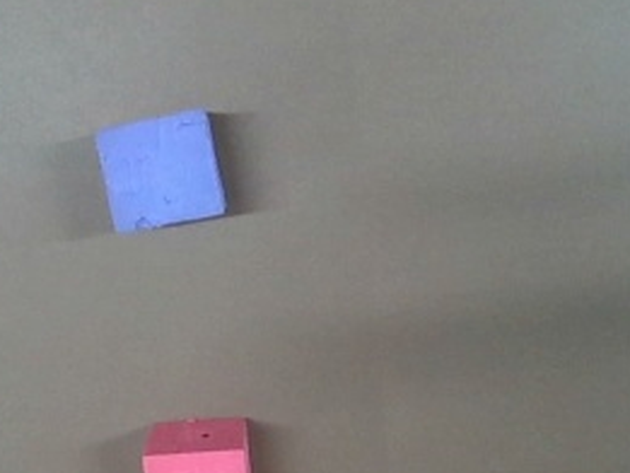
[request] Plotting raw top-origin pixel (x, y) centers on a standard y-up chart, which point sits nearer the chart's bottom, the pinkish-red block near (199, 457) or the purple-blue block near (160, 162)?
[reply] The purple-blue block
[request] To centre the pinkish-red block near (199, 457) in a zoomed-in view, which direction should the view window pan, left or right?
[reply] Left
